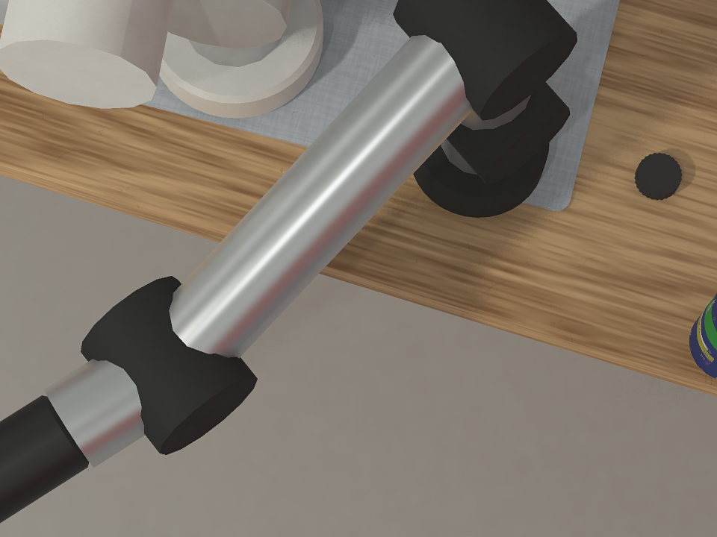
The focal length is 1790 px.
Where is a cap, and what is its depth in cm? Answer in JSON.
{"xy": [658, 176], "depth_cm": 125.4}
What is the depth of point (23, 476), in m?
1.04
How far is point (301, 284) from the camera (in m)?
1.05
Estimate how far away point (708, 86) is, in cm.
128.8
